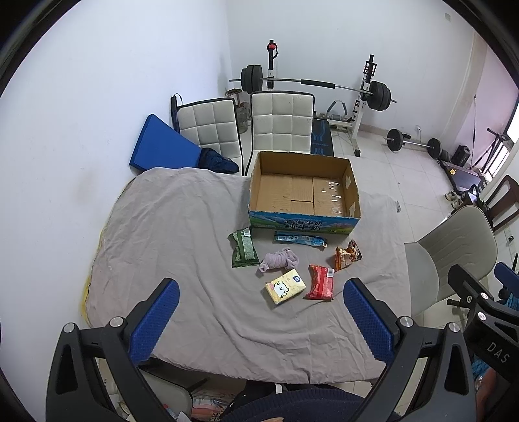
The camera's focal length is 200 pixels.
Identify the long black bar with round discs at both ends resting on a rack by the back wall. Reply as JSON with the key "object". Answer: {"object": "barbell"}
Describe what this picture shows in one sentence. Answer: A wide-angle view shows a cloth-covered table with an open cardboard box, several small packets and a bundled purple cloth, with chairs and weightlifting equipment behind it and black and blue gripper parts in the foreground.
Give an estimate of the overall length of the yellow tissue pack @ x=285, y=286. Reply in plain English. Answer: It's 3.7 inches long.
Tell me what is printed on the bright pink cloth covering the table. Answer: The tablecloth is grey and looks plain.
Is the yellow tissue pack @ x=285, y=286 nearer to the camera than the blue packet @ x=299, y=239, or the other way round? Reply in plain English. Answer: The closer one is the yellow tissue pack.
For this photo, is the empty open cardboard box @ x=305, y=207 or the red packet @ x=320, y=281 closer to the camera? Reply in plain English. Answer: I'd say the red packet.
